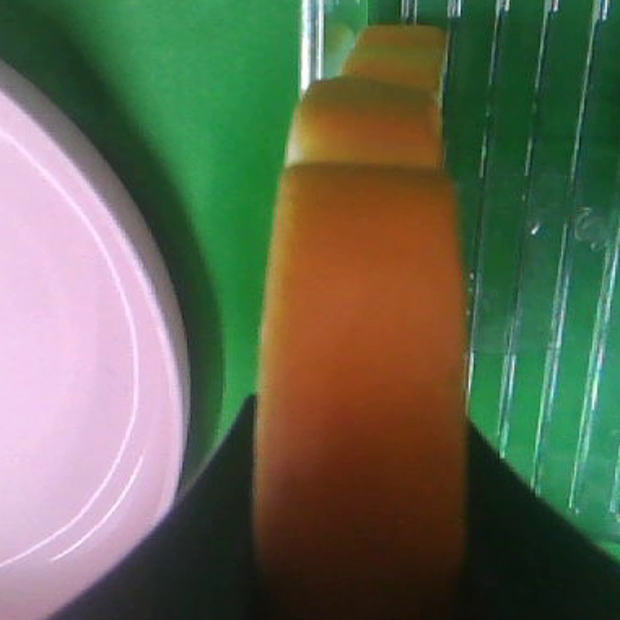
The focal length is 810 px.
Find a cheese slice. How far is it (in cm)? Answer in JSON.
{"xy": [358, 471], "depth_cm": 6.8}
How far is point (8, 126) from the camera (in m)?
0.22
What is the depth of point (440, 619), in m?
0.07
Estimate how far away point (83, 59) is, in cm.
22.4
